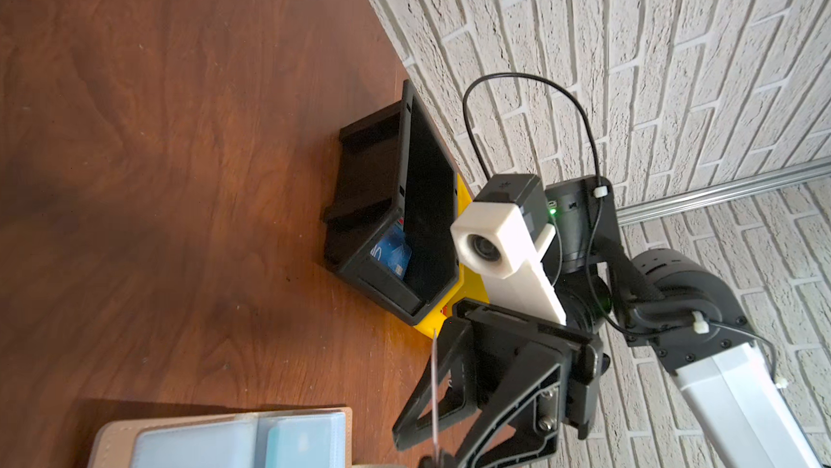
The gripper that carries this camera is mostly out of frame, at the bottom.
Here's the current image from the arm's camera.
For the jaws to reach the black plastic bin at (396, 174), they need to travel 34 millimetres to the left, 43 millimetres up and 198 millimetres forward.
